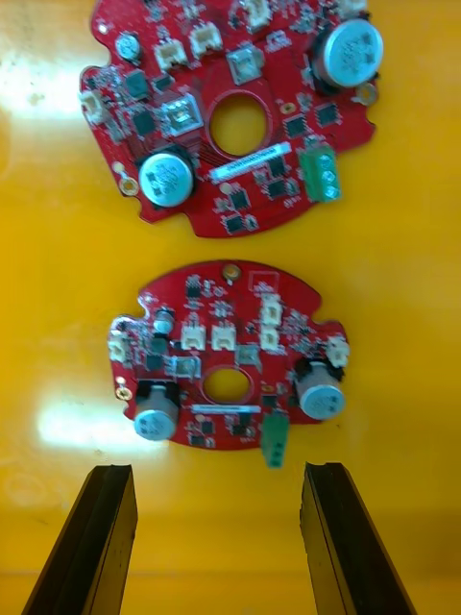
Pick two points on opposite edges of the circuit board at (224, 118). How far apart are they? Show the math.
Real span ≈ 9.0 cm
Opposite edges: (86, 118), (366, 118)
Span in pixels = 366 - 86 = 280 px
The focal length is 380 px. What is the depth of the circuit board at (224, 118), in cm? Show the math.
Distance = focal length * real span / span in pixels = 380 * 9.0 / 280 = 12.2 cm
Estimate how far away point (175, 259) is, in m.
0.144
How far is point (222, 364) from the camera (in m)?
0.148
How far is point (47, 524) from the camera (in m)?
0.186
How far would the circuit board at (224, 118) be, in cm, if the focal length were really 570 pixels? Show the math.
Distance = focal length * real span / span in pixels = 570 * 9.0 / 280 = 18.3 cm
